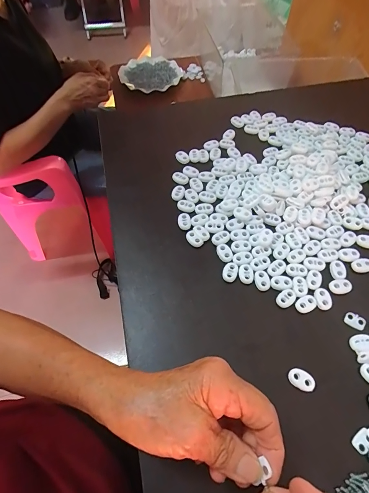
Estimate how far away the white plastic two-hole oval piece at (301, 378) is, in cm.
26.2
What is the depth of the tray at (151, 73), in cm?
90.2
